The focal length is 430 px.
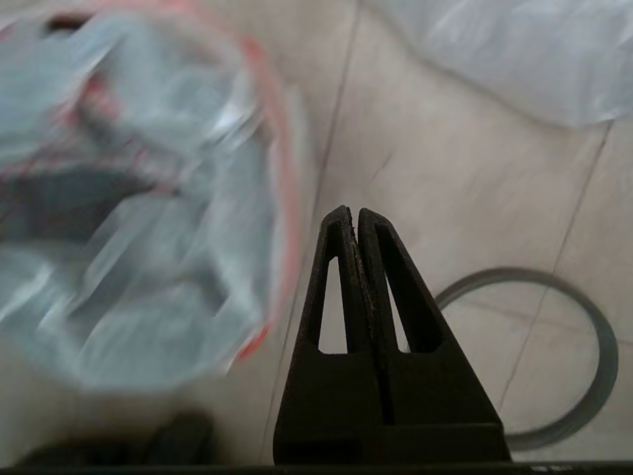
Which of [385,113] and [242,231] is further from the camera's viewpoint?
[385,113]

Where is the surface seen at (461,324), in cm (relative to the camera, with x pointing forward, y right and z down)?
(54.4, 18.7, 11.2)

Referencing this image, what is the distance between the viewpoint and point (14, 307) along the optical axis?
0.308 meters

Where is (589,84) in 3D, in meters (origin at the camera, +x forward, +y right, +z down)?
(0.382, 0.251, -0.141)

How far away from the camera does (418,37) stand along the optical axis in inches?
16.25

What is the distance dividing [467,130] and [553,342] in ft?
0.958

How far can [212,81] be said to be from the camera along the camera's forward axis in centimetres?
25.7

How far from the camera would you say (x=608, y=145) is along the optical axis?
0.458 m

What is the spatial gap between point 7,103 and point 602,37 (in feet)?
1.473

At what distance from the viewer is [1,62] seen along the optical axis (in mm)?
257

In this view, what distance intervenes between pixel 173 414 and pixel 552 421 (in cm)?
54.7

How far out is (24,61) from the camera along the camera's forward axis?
0.833ft

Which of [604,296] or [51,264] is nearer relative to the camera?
[51,264]

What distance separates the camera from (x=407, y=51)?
46.3cm

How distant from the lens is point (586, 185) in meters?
0.474

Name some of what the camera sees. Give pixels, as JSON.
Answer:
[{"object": "grey ring", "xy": [585, 369]}]

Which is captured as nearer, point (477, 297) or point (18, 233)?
point (18, 233)

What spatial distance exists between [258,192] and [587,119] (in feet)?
1.176
